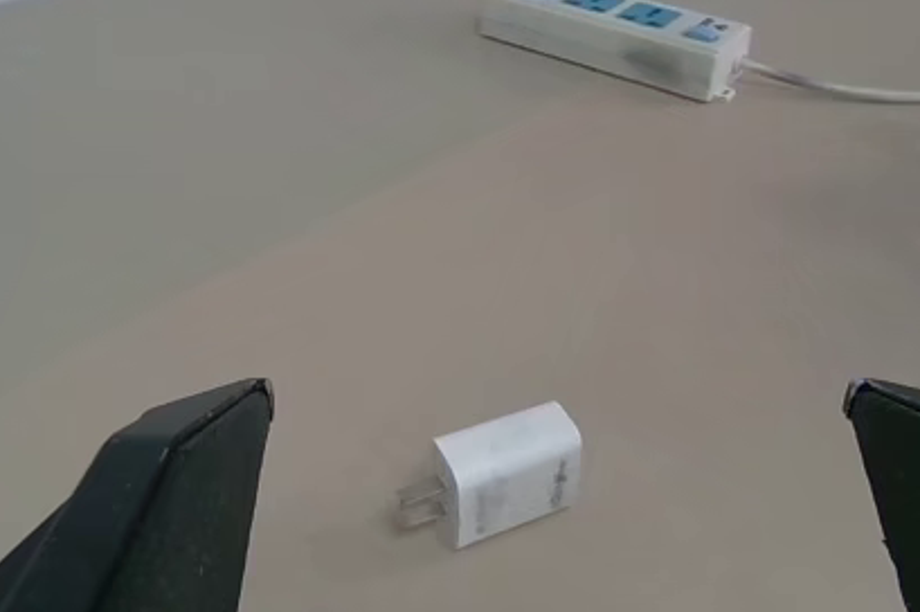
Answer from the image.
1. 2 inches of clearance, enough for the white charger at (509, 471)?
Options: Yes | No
Yes
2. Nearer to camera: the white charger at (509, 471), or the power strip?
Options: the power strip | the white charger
the white charger
